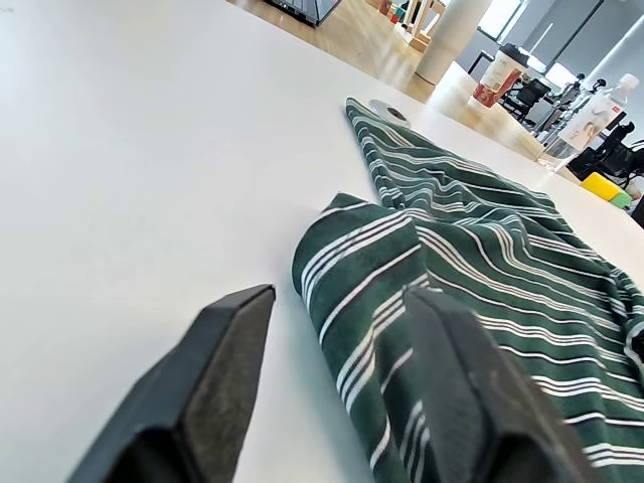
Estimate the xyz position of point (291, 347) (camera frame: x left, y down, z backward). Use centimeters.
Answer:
(1.7, 3.9, -13.7)

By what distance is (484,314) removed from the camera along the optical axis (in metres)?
0.19

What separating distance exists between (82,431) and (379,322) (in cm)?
10.9

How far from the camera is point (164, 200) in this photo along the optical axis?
159 millimetres

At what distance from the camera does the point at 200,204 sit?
0.552 ft

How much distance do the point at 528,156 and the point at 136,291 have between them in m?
0.78

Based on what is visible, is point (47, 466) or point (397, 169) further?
point (397, 169)

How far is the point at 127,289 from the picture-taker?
0.409ft

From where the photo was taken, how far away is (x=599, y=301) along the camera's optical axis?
0.945 ft

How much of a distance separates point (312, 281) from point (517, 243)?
202mm

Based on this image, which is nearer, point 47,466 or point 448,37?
point 47,466

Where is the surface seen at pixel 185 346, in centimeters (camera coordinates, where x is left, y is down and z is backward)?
(3.0, 1.8, -6.3)

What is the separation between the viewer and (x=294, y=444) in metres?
0.11

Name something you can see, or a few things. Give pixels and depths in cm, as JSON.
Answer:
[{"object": "T-shirt", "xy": [484, 272], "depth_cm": 22.0}, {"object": "bottle", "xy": [594, 121], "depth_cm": 60.5}]

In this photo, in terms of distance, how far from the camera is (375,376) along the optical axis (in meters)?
0.12

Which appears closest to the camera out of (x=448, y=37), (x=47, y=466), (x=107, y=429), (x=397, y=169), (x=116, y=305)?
(x=107, y=429)

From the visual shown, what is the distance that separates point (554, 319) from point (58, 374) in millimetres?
286

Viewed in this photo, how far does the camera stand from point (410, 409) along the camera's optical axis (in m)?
0.12
